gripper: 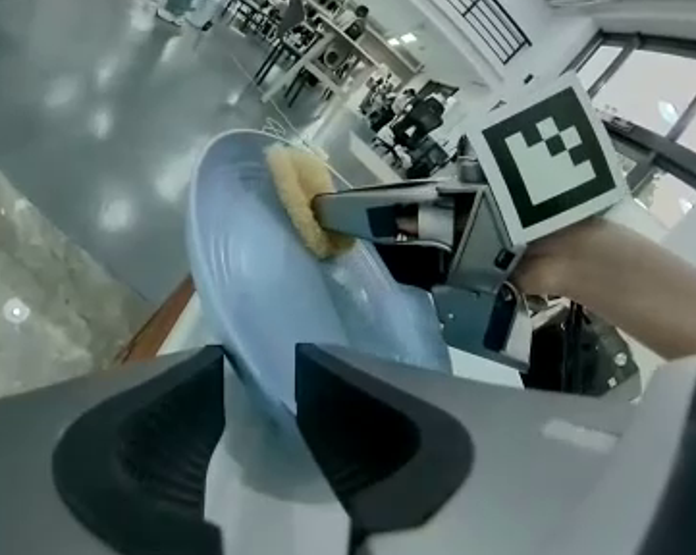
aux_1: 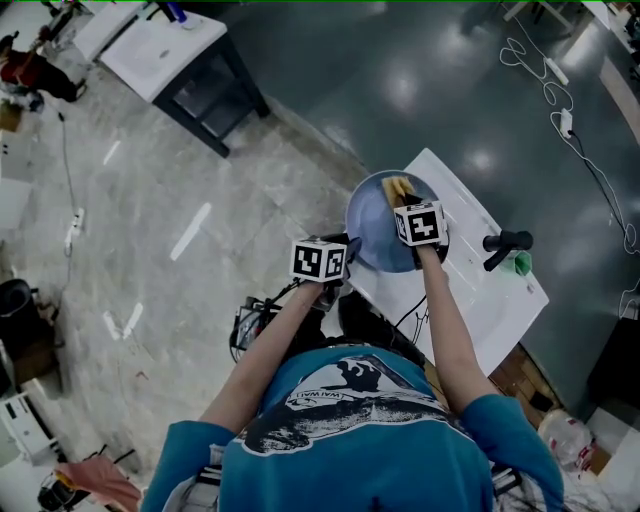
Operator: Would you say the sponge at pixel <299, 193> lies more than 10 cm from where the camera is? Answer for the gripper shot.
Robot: yes
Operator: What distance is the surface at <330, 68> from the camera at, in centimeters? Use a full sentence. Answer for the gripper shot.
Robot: The photo places the surface at <330, 68> at a depth of 181.7 cm.
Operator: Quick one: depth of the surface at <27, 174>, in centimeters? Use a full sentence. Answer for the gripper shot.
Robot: The photo places the surface at <27, 174> at a depth of 36.6 cm.
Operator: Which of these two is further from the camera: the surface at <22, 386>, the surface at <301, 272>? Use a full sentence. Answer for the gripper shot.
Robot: Comparing the surface at <301, 272> and the surface at <22, 386>, the more distant object is the surface at <22, 386>.
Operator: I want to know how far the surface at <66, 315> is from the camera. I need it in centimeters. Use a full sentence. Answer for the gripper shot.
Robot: The photo places the surface at <66, 315> at a depth of 55.6 cm.
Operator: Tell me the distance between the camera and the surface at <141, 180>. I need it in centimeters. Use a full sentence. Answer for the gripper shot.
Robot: Along the camera's viewing axis, the surface at <141, 180> is 64.2 cm out.
